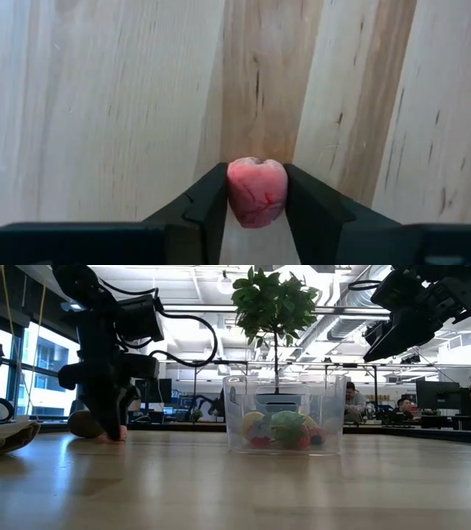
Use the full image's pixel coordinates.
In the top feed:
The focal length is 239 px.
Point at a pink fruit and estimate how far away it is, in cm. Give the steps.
Position in the image: (256, 189)
Edges: (257, 158), (257, 228)
Span in pixels = 228 − 158 = 70 px
Actual span ≈ 2.7 cm
Distance = focal length × actual span / span in pixels = 239 × 2.7 / 70 = 9.2 cm
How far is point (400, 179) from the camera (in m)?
0.12
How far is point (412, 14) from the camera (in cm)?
10.9
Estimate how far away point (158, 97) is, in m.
0.10
